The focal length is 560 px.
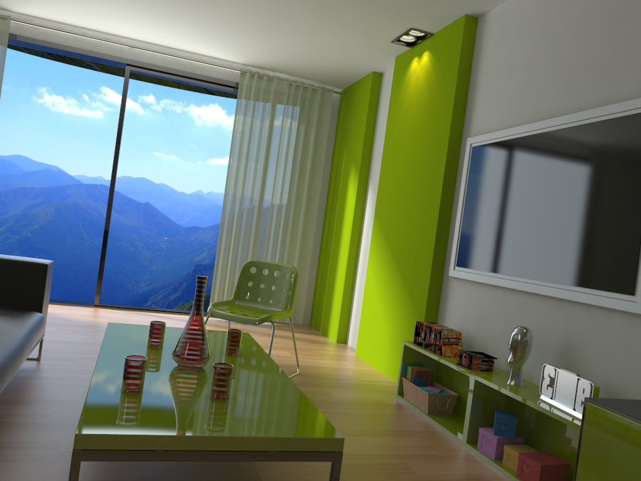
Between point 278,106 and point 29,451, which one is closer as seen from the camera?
point 29,451

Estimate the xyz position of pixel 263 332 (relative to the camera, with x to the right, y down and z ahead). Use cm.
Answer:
(-55, 89, 540)

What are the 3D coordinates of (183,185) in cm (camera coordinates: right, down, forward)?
(-289, -115, 1169)

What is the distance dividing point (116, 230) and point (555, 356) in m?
10.1

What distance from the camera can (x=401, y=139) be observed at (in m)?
4.53

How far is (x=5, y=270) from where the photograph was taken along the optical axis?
3.16m

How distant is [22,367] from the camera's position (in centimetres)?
323

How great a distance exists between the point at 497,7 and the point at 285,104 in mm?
2676

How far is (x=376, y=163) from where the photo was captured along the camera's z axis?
5228 millimetres

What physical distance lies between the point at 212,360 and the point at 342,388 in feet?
4.51

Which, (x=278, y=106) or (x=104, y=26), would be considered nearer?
(x=104, y=26)

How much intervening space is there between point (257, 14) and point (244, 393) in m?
3.20

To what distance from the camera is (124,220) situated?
37.3 feet

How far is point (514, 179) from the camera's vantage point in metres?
3.19

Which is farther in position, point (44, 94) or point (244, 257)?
point (44, 94)

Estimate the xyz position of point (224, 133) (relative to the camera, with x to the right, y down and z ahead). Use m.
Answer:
(-2.04, -2.27, 11.81)

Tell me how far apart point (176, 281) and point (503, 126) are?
9.43 meters

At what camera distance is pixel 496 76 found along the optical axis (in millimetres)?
3554

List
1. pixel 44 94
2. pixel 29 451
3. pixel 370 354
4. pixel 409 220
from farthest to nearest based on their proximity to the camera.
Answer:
pixel 44 94 > pixel 370 354 > pixel 409 220 > pixel 29 451

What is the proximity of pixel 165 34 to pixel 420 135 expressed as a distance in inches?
102

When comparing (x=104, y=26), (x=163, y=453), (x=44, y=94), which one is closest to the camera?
(x=163, y=453)

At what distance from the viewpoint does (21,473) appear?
199 centimetres

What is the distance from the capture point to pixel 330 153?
243 inches
